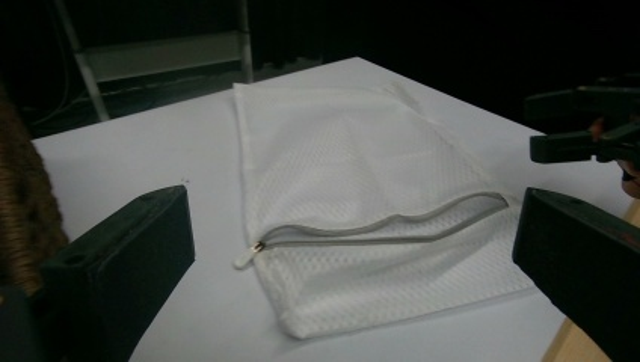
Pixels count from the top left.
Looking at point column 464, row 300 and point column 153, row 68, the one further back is point column 153, row 68.
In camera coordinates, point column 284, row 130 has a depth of 0.424 meters.
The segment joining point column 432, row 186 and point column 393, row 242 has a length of 0.098 meters.
